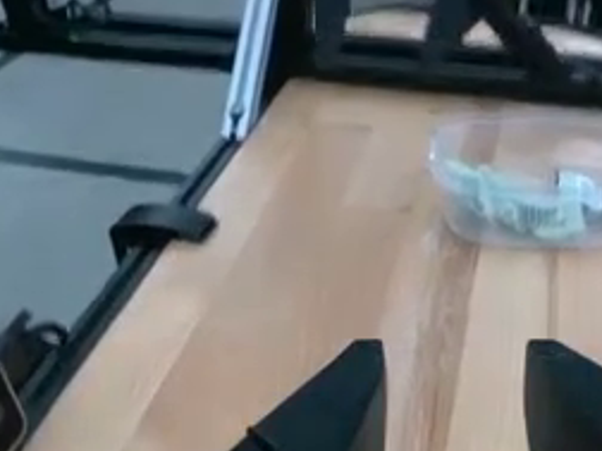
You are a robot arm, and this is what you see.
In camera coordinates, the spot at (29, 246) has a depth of 184cm.
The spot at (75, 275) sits 175cm from the camera.
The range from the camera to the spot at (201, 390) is 37cm.
